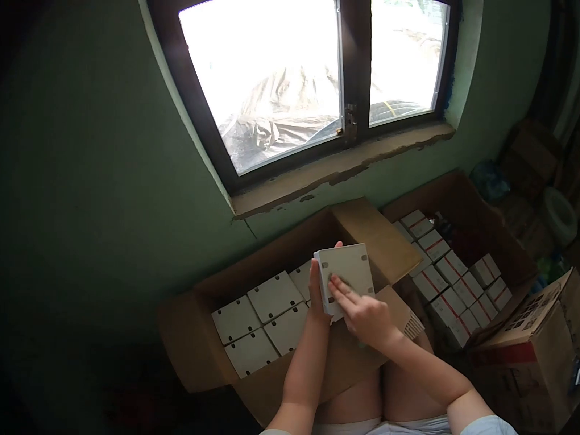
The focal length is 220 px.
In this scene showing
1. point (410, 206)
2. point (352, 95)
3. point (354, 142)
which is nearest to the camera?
point (352, 95)

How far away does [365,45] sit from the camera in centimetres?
39.6

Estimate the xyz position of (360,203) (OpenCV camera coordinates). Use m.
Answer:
(0.208, -0.043, 0.639)

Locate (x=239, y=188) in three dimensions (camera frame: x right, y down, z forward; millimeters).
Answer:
(-136, -78, 586)

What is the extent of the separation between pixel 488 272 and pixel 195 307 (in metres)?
1.099

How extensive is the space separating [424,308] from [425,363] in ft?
1.569

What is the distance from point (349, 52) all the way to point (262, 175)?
396 millimetres

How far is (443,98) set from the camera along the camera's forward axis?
0.578 metres

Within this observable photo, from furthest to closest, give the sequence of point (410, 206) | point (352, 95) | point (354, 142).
1. point (410, 206)
2. point (354, 142)
3. point (352, 95)

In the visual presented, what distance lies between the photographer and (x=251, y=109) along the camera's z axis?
1.885m

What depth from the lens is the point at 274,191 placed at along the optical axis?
56.0 centimetres

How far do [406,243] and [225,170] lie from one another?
20.44 inches

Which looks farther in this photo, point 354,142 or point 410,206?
point 410,206

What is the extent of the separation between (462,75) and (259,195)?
0.771 m

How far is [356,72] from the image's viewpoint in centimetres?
44.5

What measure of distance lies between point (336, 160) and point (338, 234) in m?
0.206

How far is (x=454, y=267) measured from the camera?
70.8 centimetres

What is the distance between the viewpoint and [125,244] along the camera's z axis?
16.89 inches

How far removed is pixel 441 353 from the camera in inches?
22.33

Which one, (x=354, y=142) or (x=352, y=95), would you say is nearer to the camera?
(x=352, y=95)

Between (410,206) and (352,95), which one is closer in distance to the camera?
(352,95)

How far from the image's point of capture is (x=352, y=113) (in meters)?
0.537

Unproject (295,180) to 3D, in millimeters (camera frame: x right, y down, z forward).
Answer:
(14, -94, 572)
